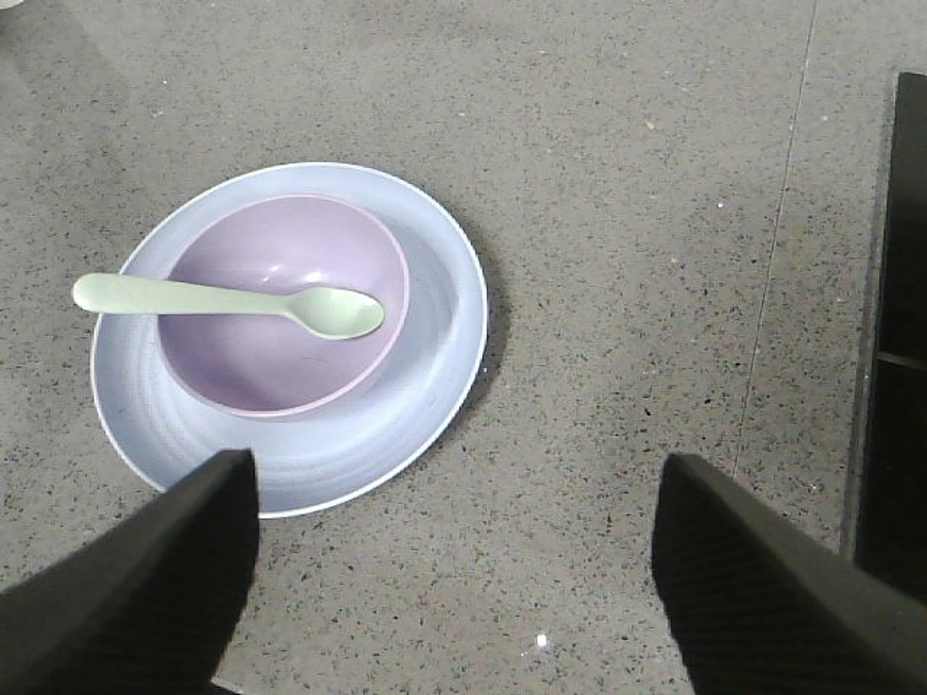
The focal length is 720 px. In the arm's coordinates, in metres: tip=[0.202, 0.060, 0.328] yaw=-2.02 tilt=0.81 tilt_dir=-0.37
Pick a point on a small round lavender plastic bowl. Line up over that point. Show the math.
Small round lavender plastic bowl: at (258, 368)
Spot straight below the gripper: (491, 606)
Gap right in the image ≈ -0.130 m
Gap up in the image ≈ 0.123 m
Image right, in the arm's axes = (cos(yaw), sin(yaw)) = (cos(-2.02), sin(-2.02)) = (-0.434, -0.901)
Image up, in the arm's axes = (-sin(yaw), cos(yaw)) = (0.901, -0.434)
Move = gap right × image right + gap up × image up = -0.130 × (-0.434, -0.901) + 0.123 × (0.901, -0.434) = (0.167, 0.064) m
Target = tip + move = (0.202, 0.060) + (0.167, 0.064) = (0.369, 0.124) m
Length of the move = √(0.167² + 0.064²) = 0.179 m
Lined up to begin with (within 0.02 m)? 0.179 ≥ 0.02, so no
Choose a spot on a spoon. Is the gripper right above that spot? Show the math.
Spoon: at (329, 312)
Spot straight below the gripper: (491, 606)
Gap right in the image ≈ -0.091 m
Gap up in the image ≈ 0.154 m
Image right, in the arm's axes = (cos(yaw), sin(yaw)) = (cos(-2.02), sin(-2.02)) = (-0.434, -0.901)
Image up, in the arm's axes = (-sin(yaw), cos(yaw)) = (0.901, -0.434)
Move = gap right × image right + gap up × image up = -0.091 × (-0.434, -0.901) + 0.154 × (0.901, -0.434) = (0.178, 0.015) m
Target = tip + move = (0.202, 0.060) + (0.178, 0.015) = (0.380, 0.075) m
Length of the move = √(0.178² + 0.015²) = 0.179 m
Lined up (within 0.02 m)? 0.179 ≥ 0.02, so no
